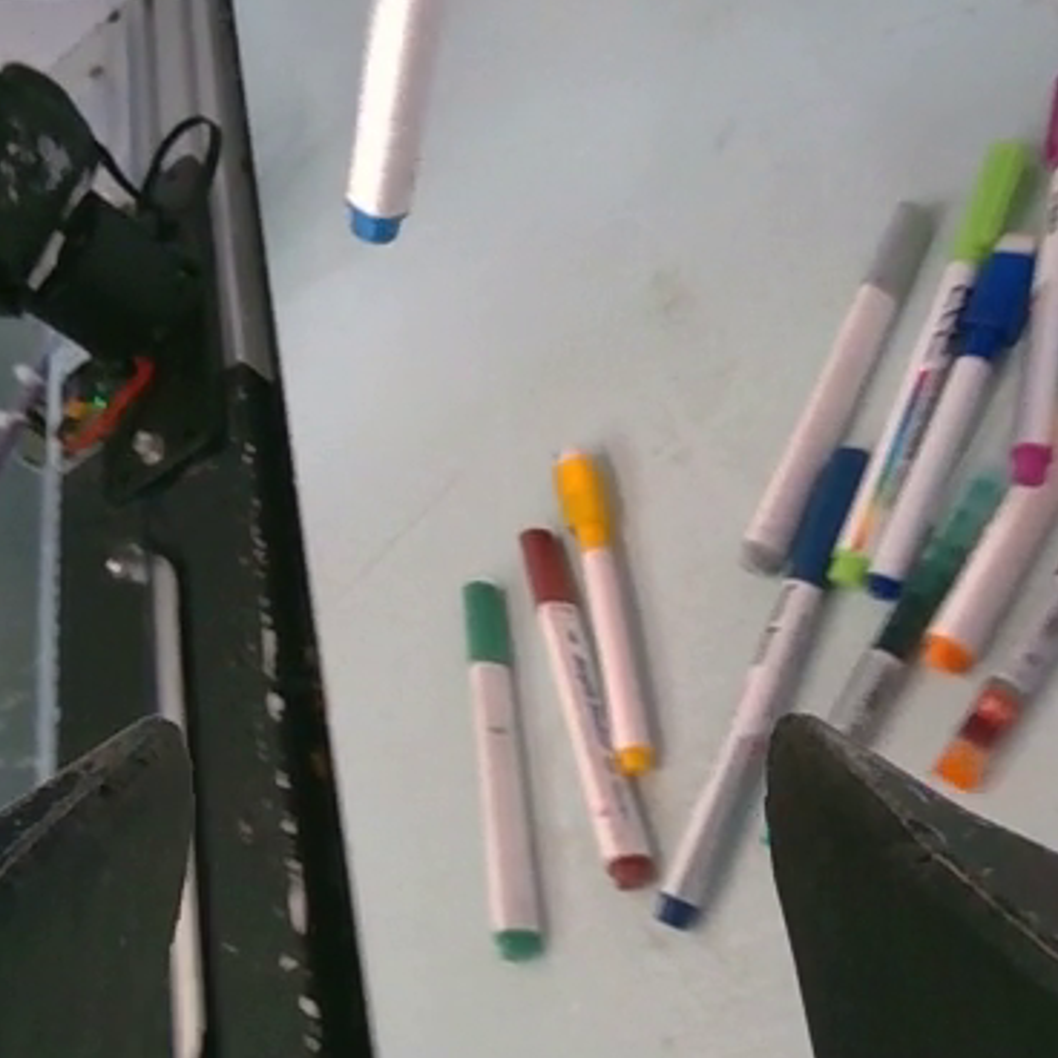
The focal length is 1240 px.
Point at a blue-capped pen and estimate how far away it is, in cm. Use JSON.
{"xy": [1001, 291], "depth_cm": 33.9}
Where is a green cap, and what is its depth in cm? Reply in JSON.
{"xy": [993, 205], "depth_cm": 35.2}
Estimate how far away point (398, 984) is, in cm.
37.8
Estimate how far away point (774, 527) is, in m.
0.352
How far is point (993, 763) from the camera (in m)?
0.303
